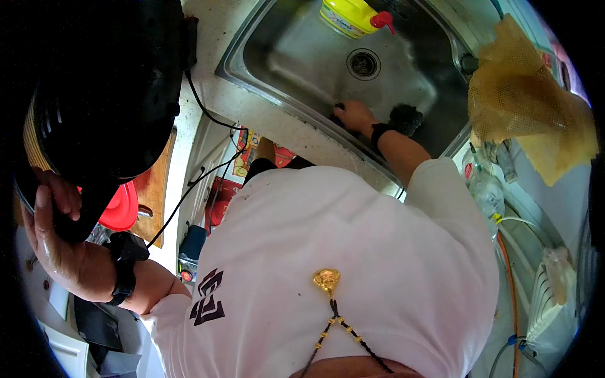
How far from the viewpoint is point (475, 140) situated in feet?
1.250

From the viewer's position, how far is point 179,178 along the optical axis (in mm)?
474

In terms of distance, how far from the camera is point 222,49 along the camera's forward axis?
0.937 ft

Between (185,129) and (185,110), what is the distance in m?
0.049

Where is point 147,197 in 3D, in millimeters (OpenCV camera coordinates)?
(-542, -17, 482)

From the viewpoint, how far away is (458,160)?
0.438 meters

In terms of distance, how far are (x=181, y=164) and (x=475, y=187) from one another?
0.870 metres

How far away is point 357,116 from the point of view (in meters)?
0.433

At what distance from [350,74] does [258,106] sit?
331mm

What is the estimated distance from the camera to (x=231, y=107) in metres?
0.372

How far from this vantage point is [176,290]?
0.788ft

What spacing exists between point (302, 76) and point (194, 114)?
32.5cm

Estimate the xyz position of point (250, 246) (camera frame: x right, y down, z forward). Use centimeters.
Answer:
(-5.7, 4.3, 18.0)

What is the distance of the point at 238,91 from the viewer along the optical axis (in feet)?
1.138

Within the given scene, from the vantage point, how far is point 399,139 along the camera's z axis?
1.177ft

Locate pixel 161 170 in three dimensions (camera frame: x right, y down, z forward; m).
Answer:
(-0.418, -0.091, 0.426)
